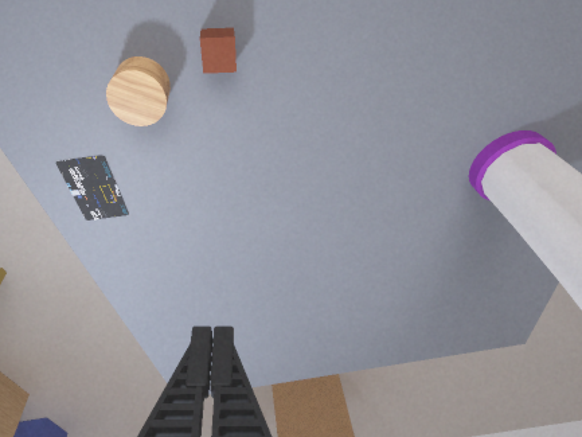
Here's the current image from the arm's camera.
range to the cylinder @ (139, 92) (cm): 31.5
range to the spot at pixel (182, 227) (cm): 47.0
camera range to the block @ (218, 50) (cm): 31.0
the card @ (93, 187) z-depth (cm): 41.0
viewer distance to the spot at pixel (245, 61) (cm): 34.8
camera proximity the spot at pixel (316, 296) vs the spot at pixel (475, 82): spot at pixel (475, 82)
